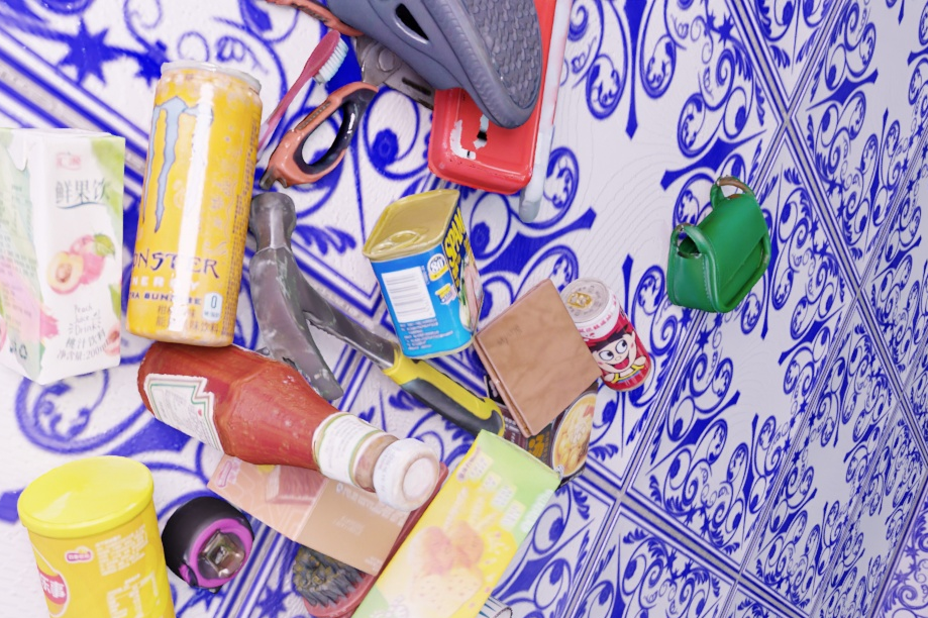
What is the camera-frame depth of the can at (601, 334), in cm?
88.7
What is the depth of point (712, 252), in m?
0.97
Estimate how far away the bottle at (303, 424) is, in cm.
50.1
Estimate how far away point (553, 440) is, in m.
0.83
